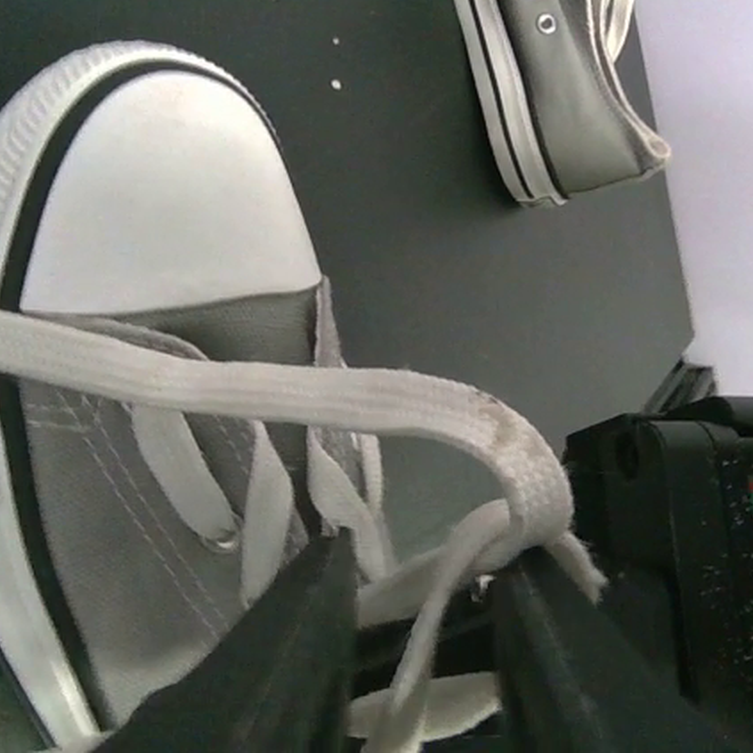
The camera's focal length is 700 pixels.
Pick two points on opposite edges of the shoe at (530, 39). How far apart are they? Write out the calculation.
True size ≈ 8.7 cm
Endpoints: (468, 58), (630, 10)
Apparent size = √((630 - 468)² + (58 - 10)²) = 169 px
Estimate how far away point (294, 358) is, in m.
0.15
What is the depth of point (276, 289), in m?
0.15
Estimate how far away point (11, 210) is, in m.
0.12
